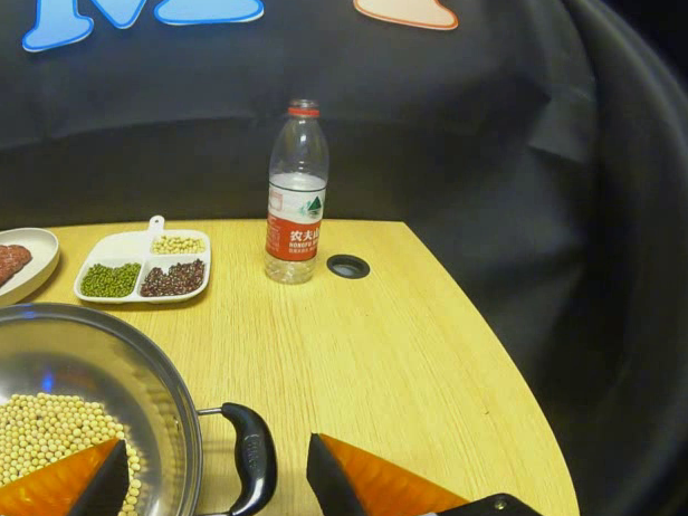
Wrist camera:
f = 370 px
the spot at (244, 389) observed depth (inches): 10.4
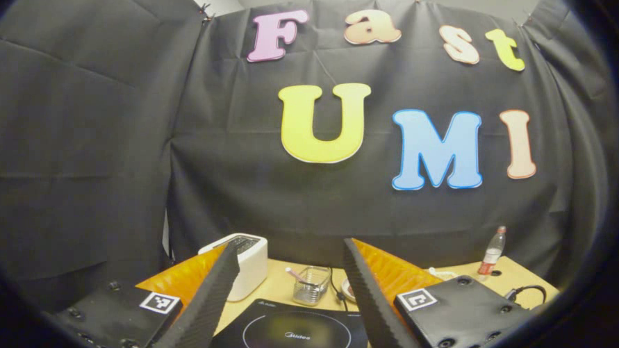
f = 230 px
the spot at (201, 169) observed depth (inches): 34.6
